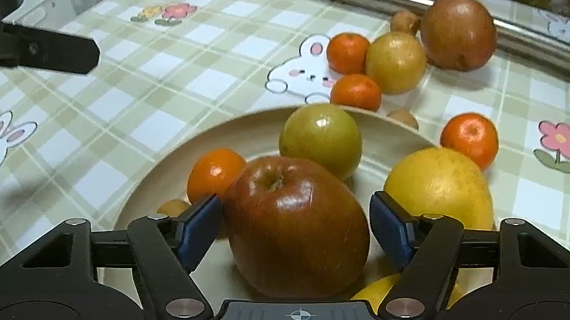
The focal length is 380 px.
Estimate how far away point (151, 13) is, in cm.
42.8
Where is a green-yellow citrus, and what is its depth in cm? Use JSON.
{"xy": [321, 139], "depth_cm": 19.8}
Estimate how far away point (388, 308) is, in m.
0.06
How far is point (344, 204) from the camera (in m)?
0.12
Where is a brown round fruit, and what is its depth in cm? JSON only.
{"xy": [459, 32], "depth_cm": 27.5}
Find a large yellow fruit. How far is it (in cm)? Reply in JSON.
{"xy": [439, 192], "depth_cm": 15.3}
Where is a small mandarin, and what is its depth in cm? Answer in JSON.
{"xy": [213, 172], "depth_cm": 17.0}
